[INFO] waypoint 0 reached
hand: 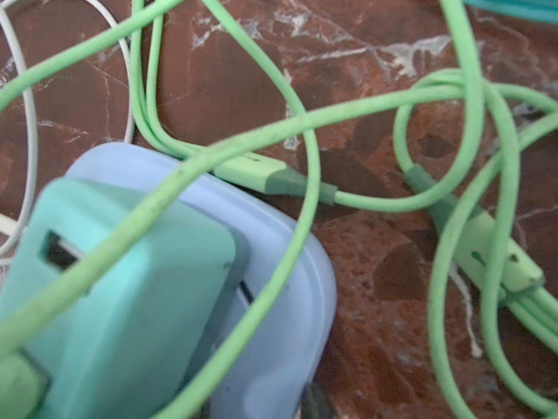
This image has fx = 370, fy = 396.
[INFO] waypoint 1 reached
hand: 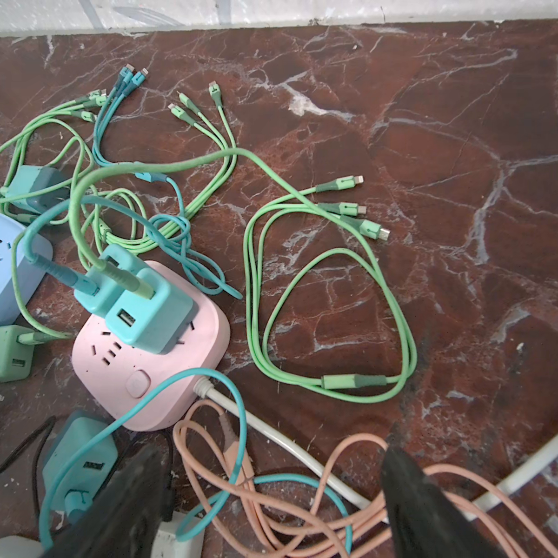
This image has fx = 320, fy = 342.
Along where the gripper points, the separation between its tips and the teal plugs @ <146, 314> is 9.2 cm.
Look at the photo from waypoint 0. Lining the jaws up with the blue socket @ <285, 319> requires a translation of 1.0 cm to the right and 1.8 cm up.
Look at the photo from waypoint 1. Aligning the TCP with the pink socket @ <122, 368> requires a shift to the left.
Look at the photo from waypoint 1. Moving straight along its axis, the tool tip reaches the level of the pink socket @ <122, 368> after 11.2 cm.
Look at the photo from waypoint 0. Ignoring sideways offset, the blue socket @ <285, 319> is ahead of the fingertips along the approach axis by 0.7 cm.
